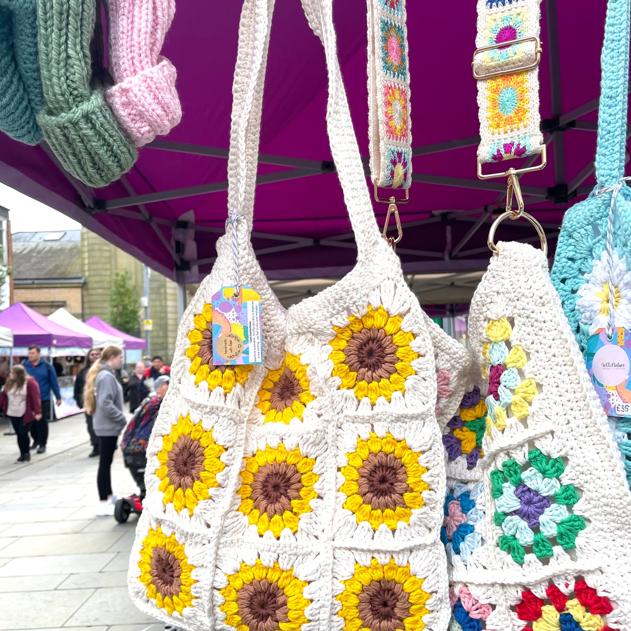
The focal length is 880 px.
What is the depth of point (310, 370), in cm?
85.6
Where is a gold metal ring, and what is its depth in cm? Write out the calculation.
Location: (514, 217)
Edges: (489, 230), (545, 233)
Size in pixels = √((545 − 489)² + (233 − 230)²) = 56 px
Real size ≈ 5.4 cm
Depth = focal length × real size / size in pixels = 880 × 5.4 / 56 = 84.9 cm
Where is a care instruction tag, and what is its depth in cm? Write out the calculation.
Location: (236, 327)
Edges: (235, 287), (238, 363)
Size in pixels = √((238 − 235)² + (363 − 287)²) = 76 px
Real size ≈ 7.2 cm
Depth = focal length × real size / size in pixels = 880 × 7.2 / 76 = 83.4 cm
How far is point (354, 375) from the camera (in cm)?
83.9
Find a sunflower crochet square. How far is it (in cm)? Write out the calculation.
Location: (387, 479)
Edges: (368, 544), (401, 419)
Size in pixels = √((401 − 368)² + (544 − 419)²) = 129 px
Real size ≈ 12.2 cm
Depth = focal length × real size / size in pixels = 880 × 12.2 / 129 = 83.2 cm
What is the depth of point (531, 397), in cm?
80.5
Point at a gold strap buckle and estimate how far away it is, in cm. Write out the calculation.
Location: (508, 70)
Edges: (472, 69), (541, 48)
Size in pixels = √((541 − 472)² + (69 − 48)²) = 72 px
Real size ≈ 7.2 cm
Depth = focal length × real size / size in pixels = 880 × 7.2 / 72 = 88.0 cm
